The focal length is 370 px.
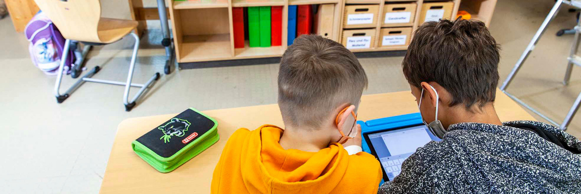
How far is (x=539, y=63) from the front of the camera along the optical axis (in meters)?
2.96

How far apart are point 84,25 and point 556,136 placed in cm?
223

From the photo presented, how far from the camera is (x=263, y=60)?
2941 millimetres

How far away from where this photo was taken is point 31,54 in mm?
2686

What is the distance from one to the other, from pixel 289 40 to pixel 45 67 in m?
1.82

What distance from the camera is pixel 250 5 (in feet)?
8.34

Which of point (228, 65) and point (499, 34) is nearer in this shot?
point (228, 65)

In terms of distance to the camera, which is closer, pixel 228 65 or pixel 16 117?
pixel 16 117

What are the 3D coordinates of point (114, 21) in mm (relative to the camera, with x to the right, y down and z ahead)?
(-1185, -503, 2457)

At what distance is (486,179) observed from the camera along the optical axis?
750 millimetres

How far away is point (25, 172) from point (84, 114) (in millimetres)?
512

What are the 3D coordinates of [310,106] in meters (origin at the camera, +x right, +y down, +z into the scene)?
(0.05, 0.02, 0.85)

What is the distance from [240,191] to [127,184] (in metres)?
0.40

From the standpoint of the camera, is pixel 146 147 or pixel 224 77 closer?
pixel 146 147

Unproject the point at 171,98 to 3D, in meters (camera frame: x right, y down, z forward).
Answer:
(-0.81, 0.01, 2.48)

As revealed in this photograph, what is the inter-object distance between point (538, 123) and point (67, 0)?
2.18 metres

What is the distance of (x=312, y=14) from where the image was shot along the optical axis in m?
2.94

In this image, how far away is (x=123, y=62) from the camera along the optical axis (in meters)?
2.93

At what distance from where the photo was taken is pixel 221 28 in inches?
124

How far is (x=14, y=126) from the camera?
2.18 m

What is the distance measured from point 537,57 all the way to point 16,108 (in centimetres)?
390

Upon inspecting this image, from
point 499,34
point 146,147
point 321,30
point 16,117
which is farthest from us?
point 499,34

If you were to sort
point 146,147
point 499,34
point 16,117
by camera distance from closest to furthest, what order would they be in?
point 146,147 < point 16,117 < point 499,34
